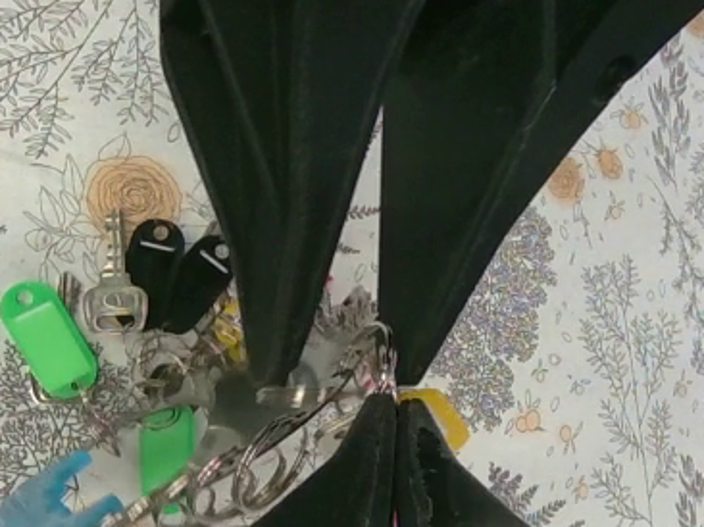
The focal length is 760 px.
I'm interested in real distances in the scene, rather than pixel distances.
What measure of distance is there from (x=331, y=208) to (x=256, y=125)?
0.023 meters

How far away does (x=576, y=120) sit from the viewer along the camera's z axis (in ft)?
0.463

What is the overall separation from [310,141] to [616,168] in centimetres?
36.7

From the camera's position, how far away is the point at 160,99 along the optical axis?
0.338 m

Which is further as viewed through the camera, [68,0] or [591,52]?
[68,0]

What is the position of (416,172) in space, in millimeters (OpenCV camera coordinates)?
(14, -20, 168)

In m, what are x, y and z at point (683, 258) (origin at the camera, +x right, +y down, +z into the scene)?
(0.210, -0.003, 0.463)

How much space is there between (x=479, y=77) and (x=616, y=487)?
1.089 ft

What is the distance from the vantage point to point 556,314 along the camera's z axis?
1.354 ft

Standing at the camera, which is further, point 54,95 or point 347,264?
point 347,264

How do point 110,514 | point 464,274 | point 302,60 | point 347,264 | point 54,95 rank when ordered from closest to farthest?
point 302,60, point 464,274, point 110,514, point 54,95, point 347,264

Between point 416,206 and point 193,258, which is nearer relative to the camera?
point 416,206

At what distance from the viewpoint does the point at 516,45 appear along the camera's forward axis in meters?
0.141

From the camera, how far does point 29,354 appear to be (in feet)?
0.963

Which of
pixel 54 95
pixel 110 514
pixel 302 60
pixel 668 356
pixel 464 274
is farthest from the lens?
pixel 668 356

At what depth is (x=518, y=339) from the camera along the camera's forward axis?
0.398m

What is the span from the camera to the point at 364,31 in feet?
0.381

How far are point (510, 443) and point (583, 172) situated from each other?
6.51 inches

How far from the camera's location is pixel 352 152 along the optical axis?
128 millimetres

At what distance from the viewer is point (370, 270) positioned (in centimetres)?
36.7

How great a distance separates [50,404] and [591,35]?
25.1cm

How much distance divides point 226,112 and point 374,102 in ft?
0.158

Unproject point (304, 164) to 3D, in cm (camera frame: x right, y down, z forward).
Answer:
(-0.8, -1.6, 12.6)
